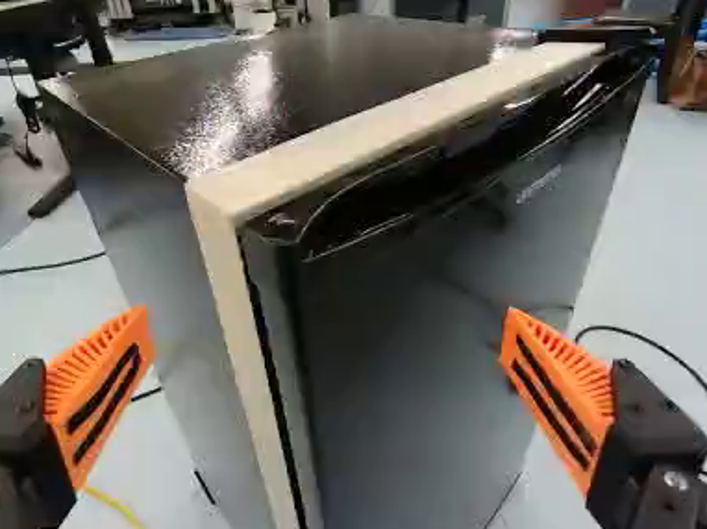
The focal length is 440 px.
The flat cream strip seen at (367,130) lies at roughly 271 mm from the camera.
The image puts the door seen at (430,374) at a depth of 357 mm.
The point at (411,119) is more remote from the camera than the point at (208,248) by 38 mm.
